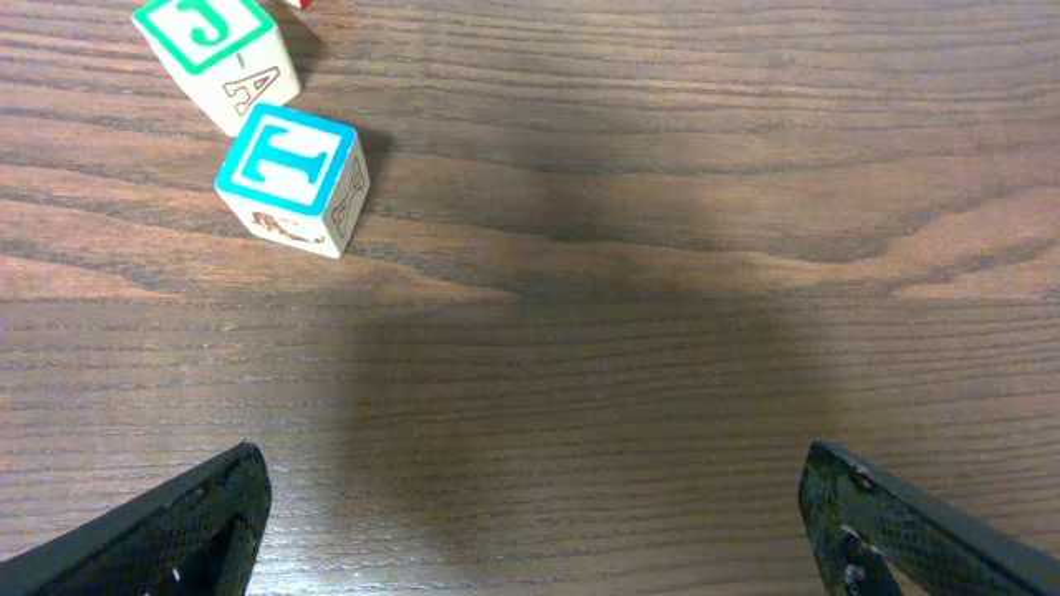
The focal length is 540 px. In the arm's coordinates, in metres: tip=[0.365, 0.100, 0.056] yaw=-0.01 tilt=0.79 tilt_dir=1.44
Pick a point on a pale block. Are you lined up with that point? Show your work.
Pale block: pixel (292, 176)
Spot straight below the gripper: (497, 492)
Offset right in the image ≈ -0.061 m
Offset up in the image ≈ 0.082 m
Image right, in the arm's axes = (cos(yaw), sin(yaw)) = (cos(-0.01), sin(-0.01)) = (1.000, -0.010)
Image up, in the arm's axes = (-sin(yaw), cos(yaw)) = (0.010, 1.000)
Move = offset right × image right + offset up × image up = -0.061 × (1.000, -0.010) + 0.082 × (0.010, 1.000) = (-0.060, 0.083) m
Target = tip + move = (0.365, 0.100) + (-0.060, 0.083) = (0.305, 0.183) m
Length of the move = √((-0.060)² + 0.083²) = 0.102 m
Lined up (within 0.02 m)? 0.102 ≥ 0.02, so no
